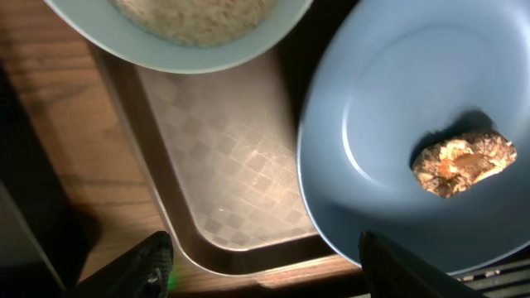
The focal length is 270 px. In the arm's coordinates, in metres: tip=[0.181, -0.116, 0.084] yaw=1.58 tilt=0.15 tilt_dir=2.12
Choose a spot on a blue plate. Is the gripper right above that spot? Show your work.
Blue plate: pixel (426, 62)
Going straight down, the gripper lands at: (247, 148)
Error right in the picture ≈ 0.115 m
Error up in the picture ≈ 0.056 m
Picture right, in the arm's axes = (cos(yaw), sin(yaw)) = (cos(1.58), sin(1.58)) = (-0.009, 1.000)
Picture up, in the arm's axes = (-sin(yaw), cos(yaw)) = (-1.000, -0.009)
Move = error right × picture right + error up × picture up = 0.115 × (-0.009, 1.000) + 0.056 × (-1.000, -0.009) = (-0.057, 0.114) m
Goal = tip + move = (0.181, -0.116) + (-0.057, 0.114) = (0.124, -0.002) m
Length of the move = √((-0.057)² + 0.114²) = 0.127 m
Lined up (within 0.02 m)? 0.127 ≥ 0.02, so no
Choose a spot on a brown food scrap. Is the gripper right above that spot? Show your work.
Brown food scrap: pixel (459, 161)
Going straight down, the gripper lands at: (247, 148)
Error right in the picture ≈ 0.142 m
Error up in the picture ≈ -0.007 m
Picture right, in the arm's axes = (cos(yaw), sin(yaw)) = (cos(1.58), sin(1.58)) = (-0.009, 1.000)
Picture up, in the arm's axes = (-sin(yaw), cos(yaw)) = (-1.000, -0.009)
Move = error right × picture right + error up × picture up = 0.142 × (-0.009, 1.000) + (-0.007) × (-1.000, -0.009) = (0.006, 0.142) m
Goal = tip + move = (0.181, -0.116) + (0.006, 0.142) = (0.187, 0.026) m
Length of the move = √(0.006² + 0.142²) = 0.142 m
Lined up (within 0.02 m)? 0.142 ≥ 0.02, so no
